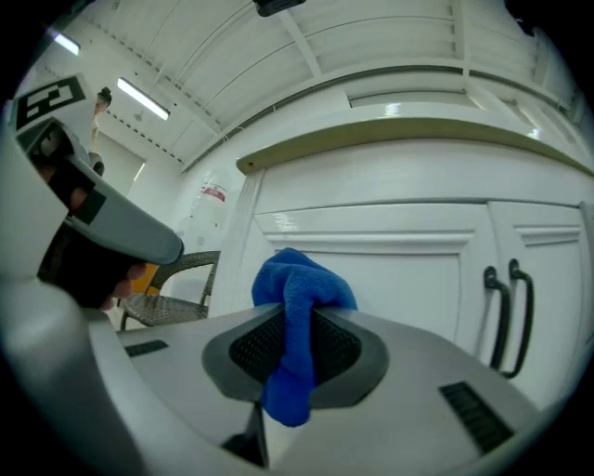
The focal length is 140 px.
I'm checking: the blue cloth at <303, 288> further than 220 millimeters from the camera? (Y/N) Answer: N.
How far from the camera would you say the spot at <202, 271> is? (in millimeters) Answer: 735 millimeters.
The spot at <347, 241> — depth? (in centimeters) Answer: 13.1 centimeters.
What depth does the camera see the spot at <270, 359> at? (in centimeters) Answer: 7.8 centimeters.
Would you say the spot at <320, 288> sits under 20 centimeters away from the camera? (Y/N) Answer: Y.
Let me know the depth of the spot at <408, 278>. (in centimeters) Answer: 10.0 centimeters.
